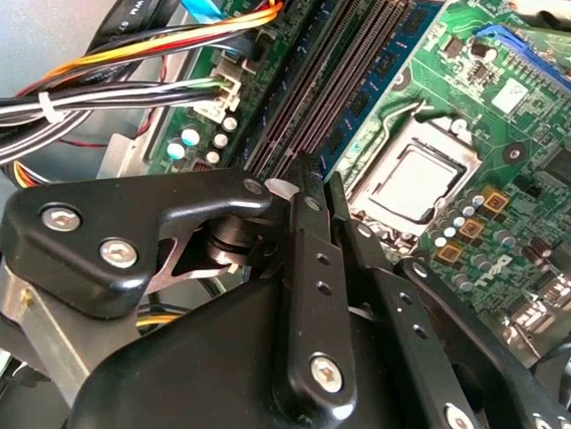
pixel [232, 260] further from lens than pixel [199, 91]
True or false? False.
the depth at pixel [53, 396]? 21.8 cm.
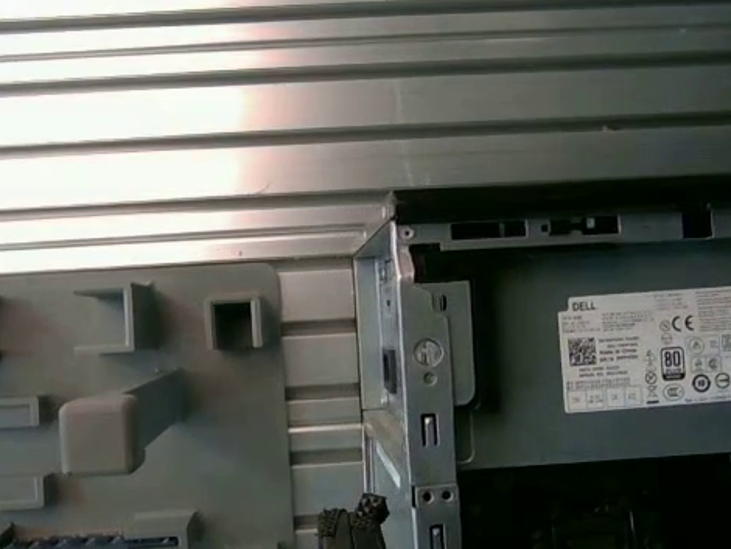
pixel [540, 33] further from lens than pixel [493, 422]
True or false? True.
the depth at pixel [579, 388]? 23.3 cm.
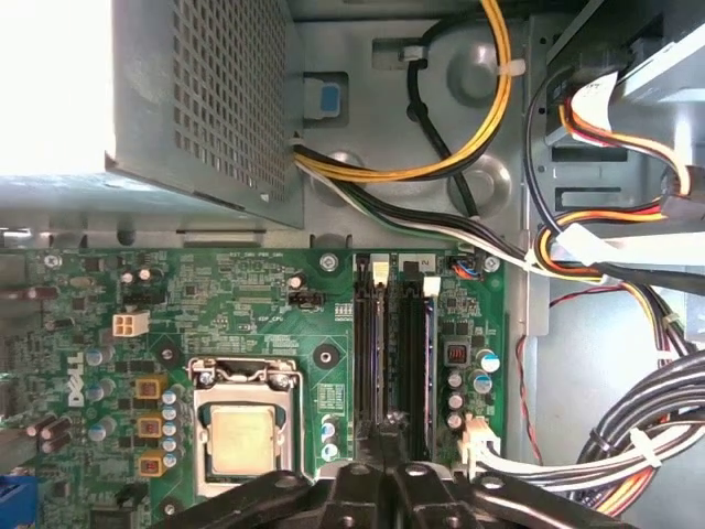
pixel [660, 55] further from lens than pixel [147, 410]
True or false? False.
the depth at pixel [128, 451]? 20.7 cm.
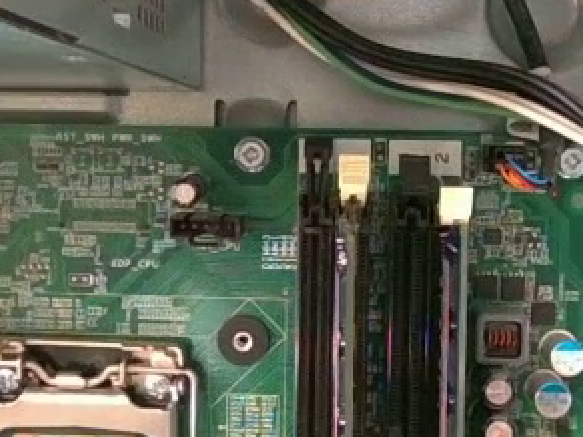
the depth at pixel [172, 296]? 18.5 cm.
